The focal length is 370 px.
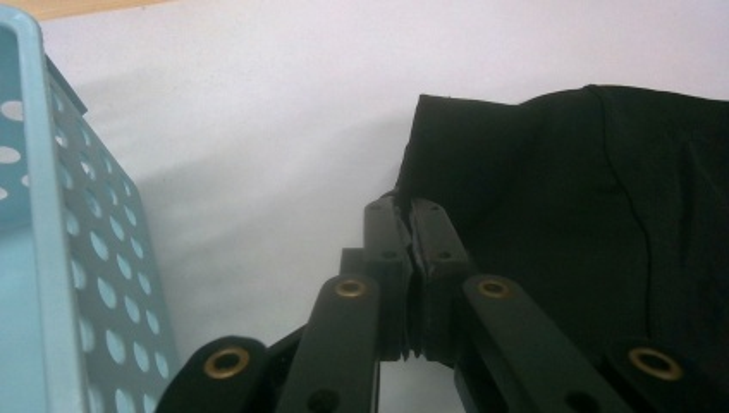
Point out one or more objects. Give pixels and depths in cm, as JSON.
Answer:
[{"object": "cloth", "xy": [583, 188], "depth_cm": 18.6}]

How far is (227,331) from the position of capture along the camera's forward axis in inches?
5.90

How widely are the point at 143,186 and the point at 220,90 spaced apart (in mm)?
70

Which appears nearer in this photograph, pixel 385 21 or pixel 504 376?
pixel 504 376

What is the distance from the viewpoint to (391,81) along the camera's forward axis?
0.228 meters

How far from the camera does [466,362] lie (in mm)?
73

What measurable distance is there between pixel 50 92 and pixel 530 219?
18.4cm

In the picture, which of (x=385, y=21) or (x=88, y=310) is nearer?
(x=88, y=310)

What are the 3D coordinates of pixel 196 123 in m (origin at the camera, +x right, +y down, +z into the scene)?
(-0.090, -0.045, 0.199)

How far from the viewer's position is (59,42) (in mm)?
217

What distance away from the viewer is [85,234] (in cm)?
9.7

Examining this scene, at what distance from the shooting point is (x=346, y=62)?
0.233 meters

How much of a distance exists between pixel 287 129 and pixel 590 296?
16.7cm

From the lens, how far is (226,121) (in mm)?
201

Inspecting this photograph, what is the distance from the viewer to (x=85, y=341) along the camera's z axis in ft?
0.257

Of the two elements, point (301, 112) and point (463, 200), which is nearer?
point (463, 200)

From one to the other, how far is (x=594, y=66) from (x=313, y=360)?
286 mm

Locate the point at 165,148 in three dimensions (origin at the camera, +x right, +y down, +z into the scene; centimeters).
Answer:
(-10.1, -2.9, 18.9)
